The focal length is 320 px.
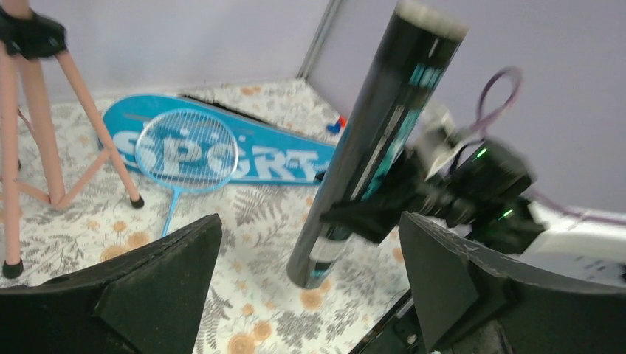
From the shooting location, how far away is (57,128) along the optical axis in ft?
1.927

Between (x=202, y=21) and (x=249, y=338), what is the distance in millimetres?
663

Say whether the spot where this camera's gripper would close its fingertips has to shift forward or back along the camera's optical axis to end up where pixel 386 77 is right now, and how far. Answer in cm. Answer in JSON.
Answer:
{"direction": "forward", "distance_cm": 13.6}

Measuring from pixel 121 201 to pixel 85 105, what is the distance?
8.75 inches

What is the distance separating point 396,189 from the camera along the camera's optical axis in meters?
0.364

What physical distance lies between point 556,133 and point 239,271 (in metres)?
0.706

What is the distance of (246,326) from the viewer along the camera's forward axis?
49.5 centimetres

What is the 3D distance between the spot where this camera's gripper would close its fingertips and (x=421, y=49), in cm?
19.4

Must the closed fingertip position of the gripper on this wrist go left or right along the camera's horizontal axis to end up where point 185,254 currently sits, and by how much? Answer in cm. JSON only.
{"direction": "left", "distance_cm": 4.2}

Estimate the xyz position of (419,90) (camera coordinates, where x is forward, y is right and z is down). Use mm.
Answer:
(286, 95, -82)

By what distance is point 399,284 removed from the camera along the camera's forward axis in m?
0.675

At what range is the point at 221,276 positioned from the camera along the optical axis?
1.740ft

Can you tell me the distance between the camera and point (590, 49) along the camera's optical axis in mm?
597

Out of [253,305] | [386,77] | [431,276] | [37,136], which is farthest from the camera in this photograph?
[253,305]

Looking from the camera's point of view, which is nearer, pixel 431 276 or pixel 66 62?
pixel 431 276

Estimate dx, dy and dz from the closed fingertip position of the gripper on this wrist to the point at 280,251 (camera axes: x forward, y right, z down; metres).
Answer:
(0.460, -0.064, 0.117)

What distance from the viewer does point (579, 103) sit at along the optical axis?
630mm

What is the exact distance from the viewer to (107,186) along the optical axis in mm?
552

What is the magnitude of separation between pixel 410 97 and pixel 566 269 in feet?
1.305

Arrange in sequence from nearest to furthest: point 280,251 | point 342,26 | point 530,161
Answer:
point 280,251, point 530,161, point 342,26

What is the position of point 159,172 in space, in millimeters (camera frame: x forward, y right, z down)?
(595, -293, -16)

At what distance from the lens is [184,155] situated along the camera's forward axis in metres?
0.649

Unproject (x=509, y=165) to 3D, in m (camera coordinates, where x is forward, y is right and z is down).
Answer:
(0.353, 0.219, -0.017)

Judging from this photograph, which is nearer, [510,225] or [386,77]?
[386,77]

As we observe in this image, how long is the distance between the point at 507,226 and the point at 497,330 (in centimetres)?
38.0

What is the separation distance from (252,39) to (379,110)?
0.664m
